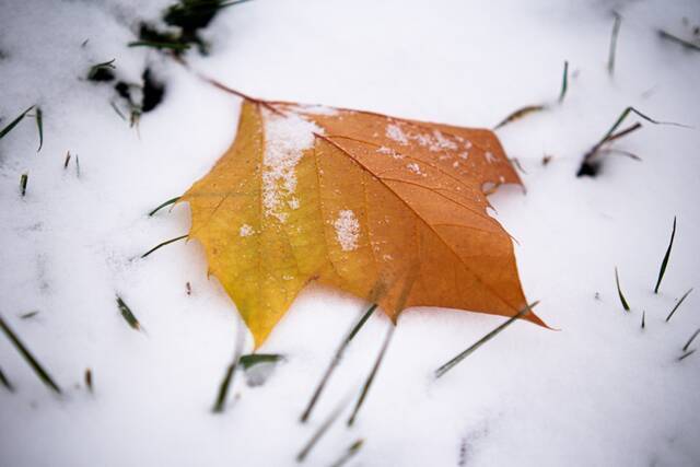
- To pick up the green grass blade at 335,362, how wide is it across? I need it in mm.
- 3 millimetres
